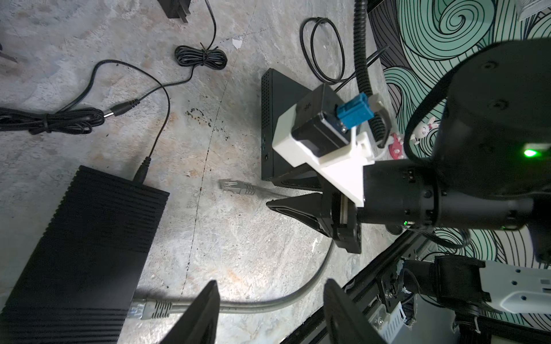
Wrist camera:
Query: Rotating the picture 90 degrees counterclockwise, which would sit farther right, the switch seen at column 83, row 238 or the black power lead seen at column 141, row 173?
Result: the switch
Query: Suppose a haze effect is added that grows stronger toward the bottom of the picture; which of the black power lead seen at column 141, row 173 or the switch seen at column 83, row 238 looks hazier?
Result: the switch
